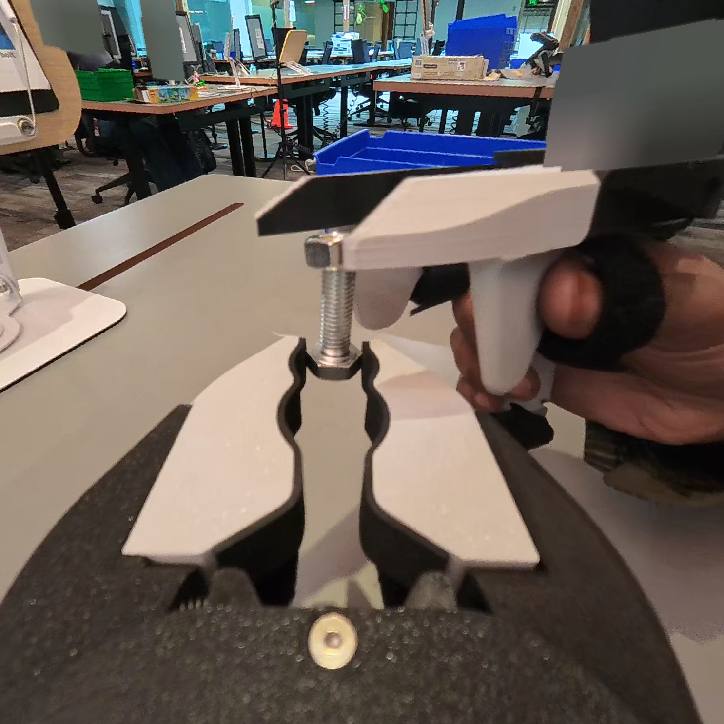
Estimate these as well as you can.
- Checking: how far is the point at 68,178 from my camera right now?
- Its depth is about 347.1 cm.
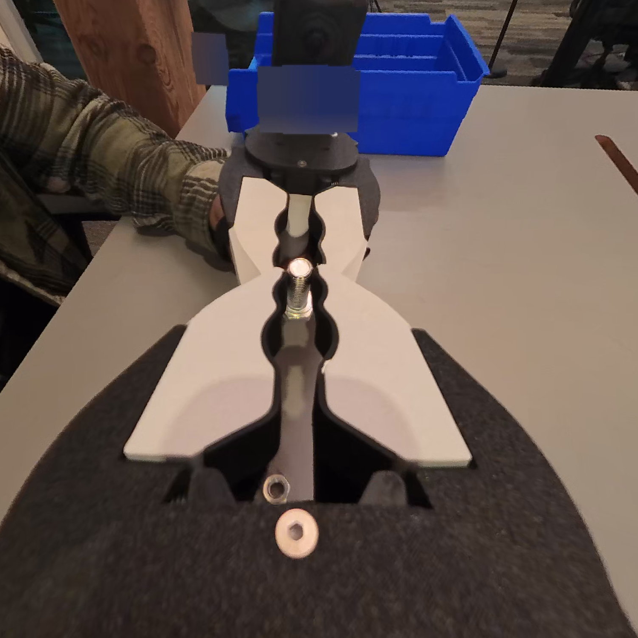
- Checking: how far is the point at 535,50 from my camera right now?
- Its depth is about 268.2 cm.
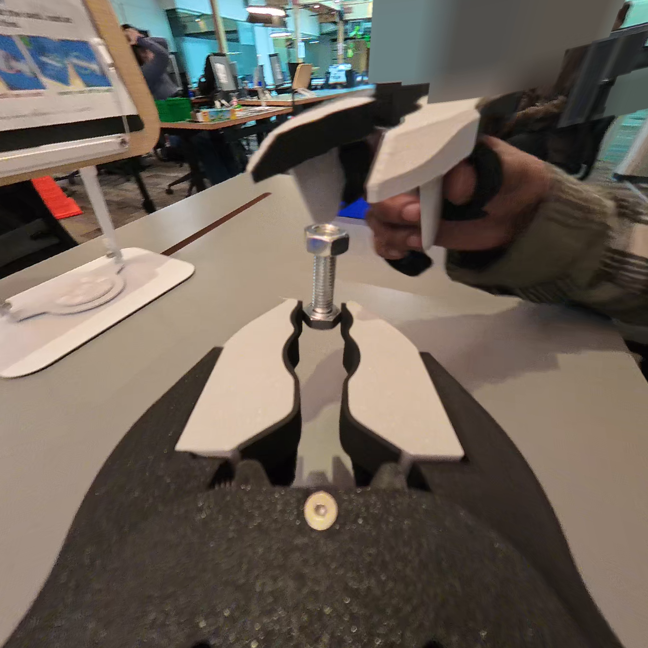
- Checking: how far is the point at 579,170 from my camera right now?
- Its depth is about 147.3 cm.
